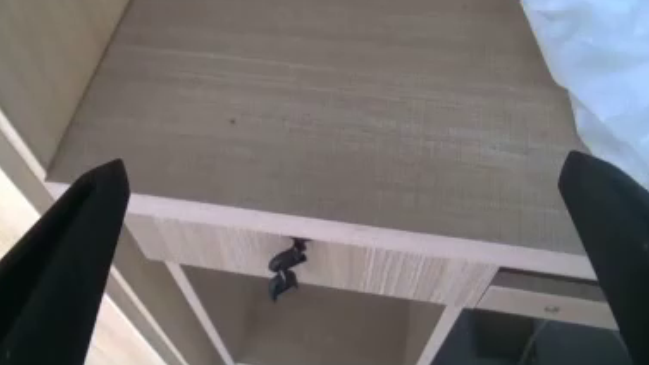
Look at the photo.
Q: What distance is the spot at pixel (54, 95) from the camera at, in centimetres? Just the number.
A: 35.7
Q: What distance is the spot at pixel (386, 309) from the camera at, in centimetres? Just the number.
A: 89.3
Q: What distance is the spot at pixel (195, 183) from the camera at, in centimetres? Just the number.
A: 35.4
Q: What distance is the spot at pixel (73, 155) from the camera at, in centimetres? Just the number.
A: 36.5
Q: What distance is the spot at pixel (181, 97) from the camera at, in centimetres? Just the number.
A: 39.4
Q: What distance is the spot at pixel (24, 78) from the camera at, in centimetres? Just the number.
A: 32.4
